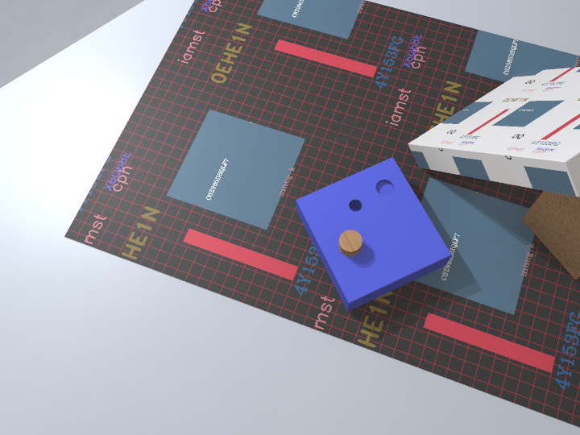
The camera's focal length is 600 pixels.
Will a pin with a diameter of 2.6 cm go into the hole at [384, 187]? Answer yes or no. No.
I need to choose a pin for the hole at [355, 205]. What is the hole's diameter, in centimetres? 0.9 cm.
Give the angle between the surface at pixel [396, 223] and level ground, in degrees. 0°.
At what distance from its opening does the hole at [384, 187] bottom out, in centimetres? 0.3 cm.
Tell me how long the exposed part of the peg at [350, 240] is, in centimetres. 1.0 cm.
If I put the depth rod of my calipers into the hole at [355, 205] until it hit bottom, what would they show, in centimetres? 1.7 cm.
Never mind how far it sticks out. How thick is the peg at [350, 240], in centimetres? 1.6 cm.
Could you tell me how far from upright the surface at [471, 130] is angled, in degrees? 38°.
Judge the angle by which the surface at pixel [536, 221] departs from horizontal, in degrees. 90°.
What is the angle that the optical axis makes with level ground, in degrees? 67°.
